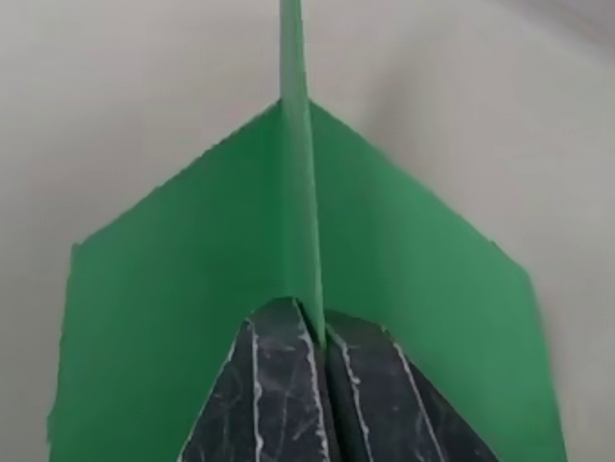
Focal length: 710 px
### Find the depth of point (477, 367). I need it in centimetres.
12.5 centimetres

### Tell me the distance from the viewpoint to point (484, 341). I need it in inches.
5.1 inches

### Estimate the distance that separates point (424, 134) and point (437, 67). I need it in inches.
0.9 inches

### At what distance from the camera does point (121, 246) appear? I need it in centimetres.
14.5 centimetres

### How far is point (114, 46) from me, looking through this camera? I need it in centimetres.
17.9 centimetres

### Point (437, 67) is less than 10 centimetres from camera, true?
no

